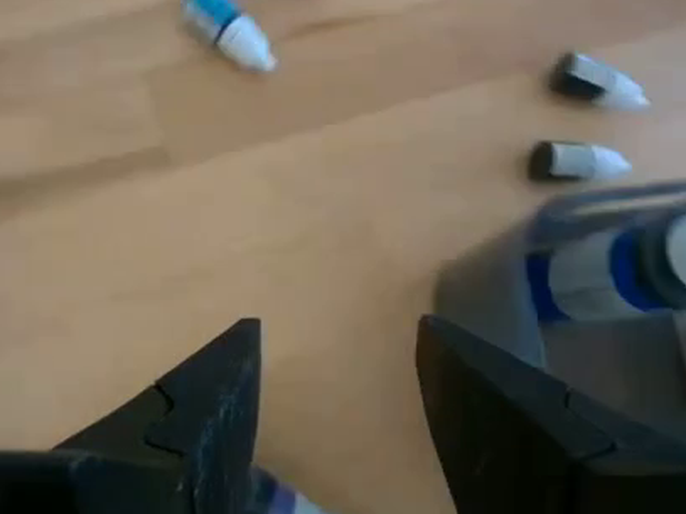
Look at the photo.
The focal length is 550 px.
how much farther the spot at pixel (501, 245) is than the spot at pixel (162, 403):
221mm
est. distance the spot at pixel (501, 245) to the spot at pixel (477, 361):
212mm
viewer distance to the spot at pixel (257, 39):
249mm
